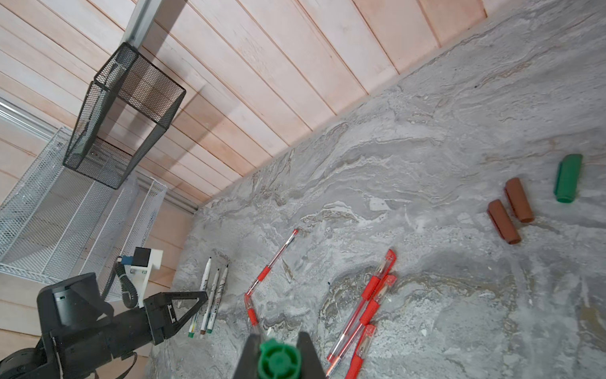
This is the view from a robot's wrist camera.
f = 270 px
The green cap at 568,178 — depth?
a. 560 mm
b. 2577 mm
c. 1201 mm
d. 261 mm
d.
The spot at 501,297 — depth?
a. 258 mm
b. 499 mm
a.
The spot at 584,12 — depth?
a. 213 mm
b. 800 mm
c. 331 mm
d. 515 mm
c.
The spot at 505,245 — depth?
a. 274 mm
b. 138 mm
a.
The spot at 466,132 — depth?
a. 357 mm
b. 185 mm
a.
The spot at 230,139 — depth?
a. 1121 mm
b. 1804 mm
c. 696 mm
c.
